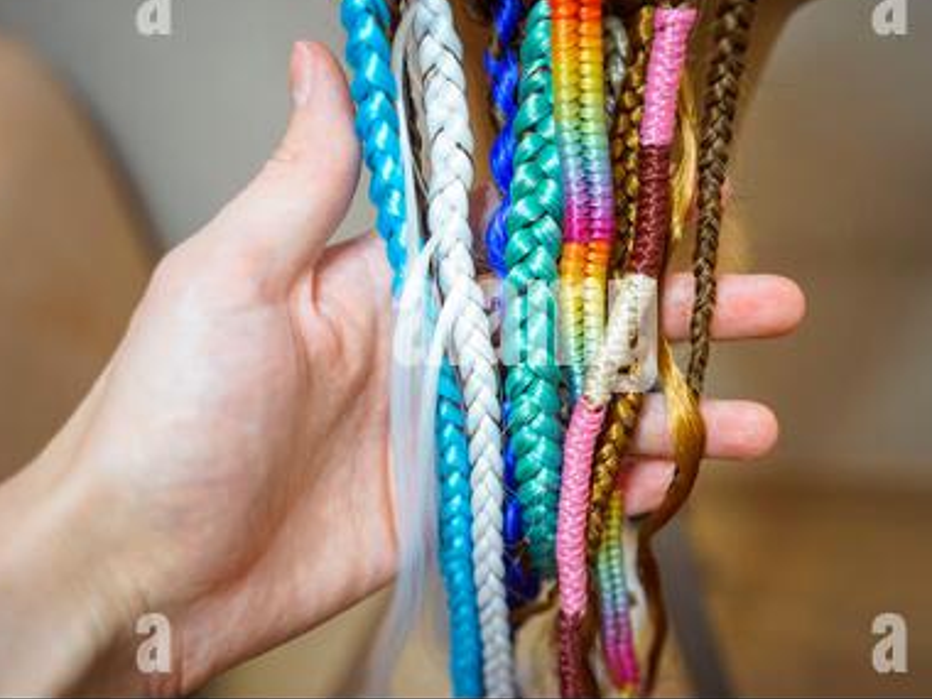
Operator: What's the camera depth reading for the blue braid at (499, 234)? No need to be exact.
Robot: Approx. 0.24 m.
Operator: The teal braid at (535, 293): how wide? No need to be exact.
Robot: Approx. 0.01 m.
